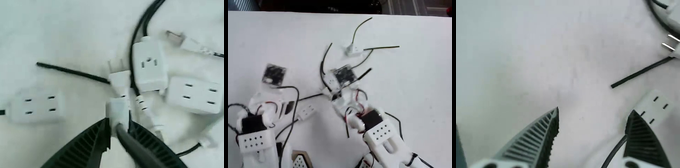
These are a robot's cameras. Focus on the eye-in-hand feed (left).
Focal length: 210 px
Could you check which is nearer to the camera, the white outlet block located at (149, 66) or the white two-prong plug located at (117, 111)? Tell me briefly.
the white two-prong plug
how long the double-slot socket located at (198, 95) in real life
Use centimeters. Round it. Tell me briefly.
Looks like 5 cm.
Find the distance between the double-slot socket located at (198, 95) and the camera. Use centimeters. Round it. Tell me briefly.
Close to 19 cm.
What gripper opening do I need for the double-slot socket located at (198, 95) (centimeters)? Round it. Tell me briefly.
Just about 3 cm.
